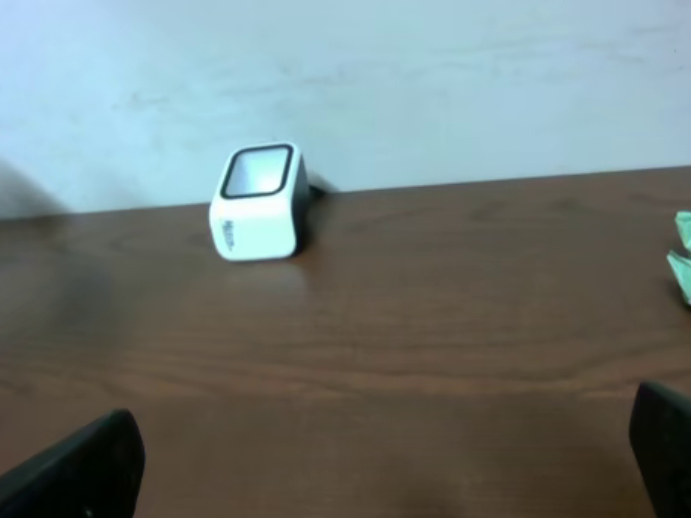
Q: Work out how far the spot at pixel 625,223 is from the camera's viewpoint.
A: 45.9 centimetres
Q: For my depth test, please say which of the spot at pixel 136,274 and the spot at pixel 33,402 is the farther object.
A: the spot at pixel 136,274
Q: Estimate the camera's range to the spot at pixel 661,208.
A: 47.1 centimetres
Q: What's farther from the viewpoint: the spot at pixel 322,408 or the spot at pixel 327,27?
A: the spot at pixel 327,27
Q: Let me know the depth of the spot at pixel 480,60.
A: 50.8 centimetres
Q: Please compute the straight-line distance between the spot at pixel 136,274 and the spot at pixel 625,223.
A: 50.4 centimetres
